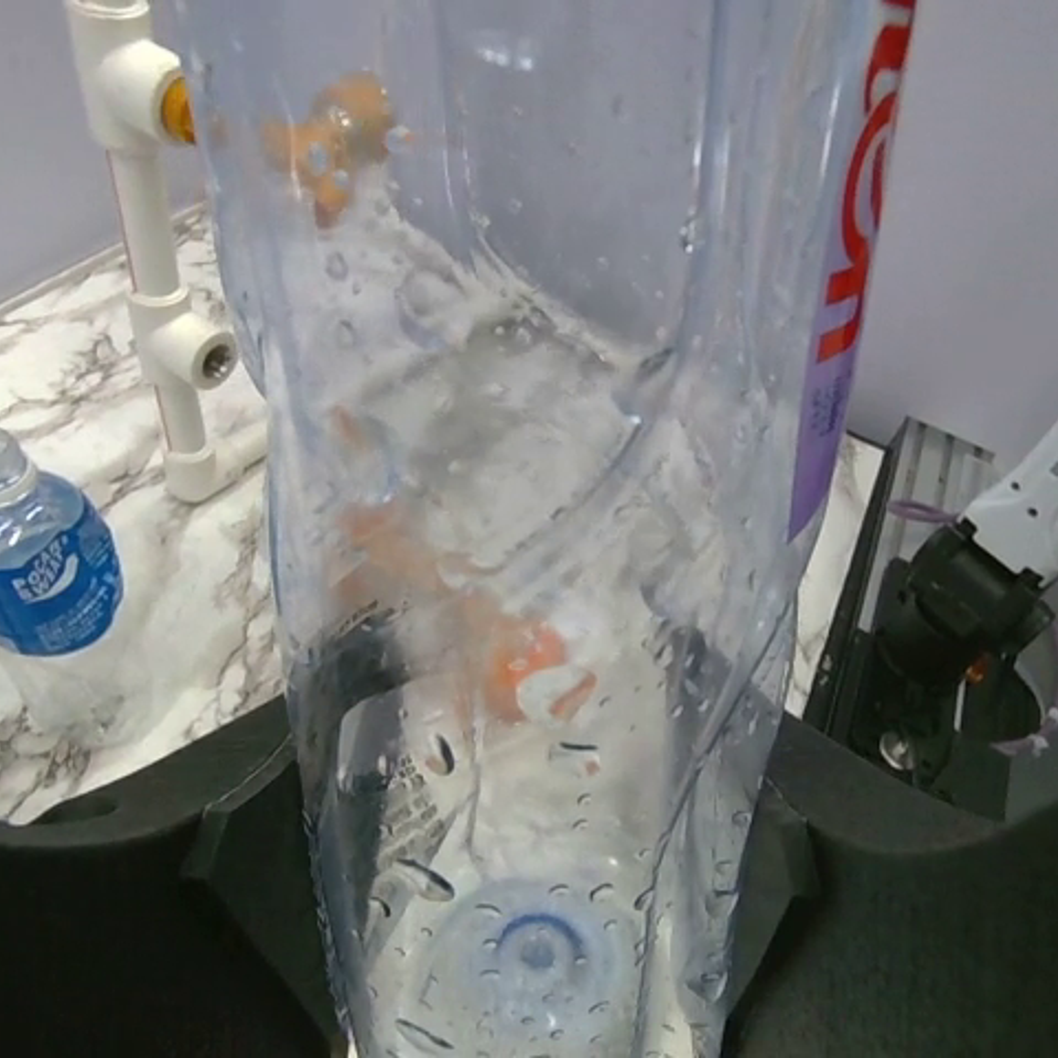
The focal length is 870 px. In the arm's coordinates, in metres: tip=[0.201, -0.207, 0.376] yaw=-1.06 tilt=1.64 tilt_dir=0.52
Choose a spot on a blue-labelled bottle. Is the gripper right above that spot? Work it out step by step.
Blue-labelled bottle: pixel (38, 571)
Going straight down, the gripper lands: below the image
Offset right in the image ≈ -0.193 m
Offset up in the image ≈ 0.160 m
Image right, in the arm's axes = (cos(yaw), sin(yaw)) = (cos(-1.06), sin(-1.06)) = (0.489, -0.872)
Image up, in the arm's axes = (-sin(yaw), cos(yaw)) = (0.872, 0.489)
Move = offset right × image right + offset up × image up = -0.193 × (0.489, -0.872) + 0.160 × (0.872, 0.489) = (0.045, 0.247) m
Goal = tip + move = (0.201, -0.207) + (0.045, 0.247) = (0.246, 0.040) m
Length of the move = √(0.045² + 0.247²) = 0.251 m
Lined up (within 0.02 m)? 0.251 ≥ 0.02, so no
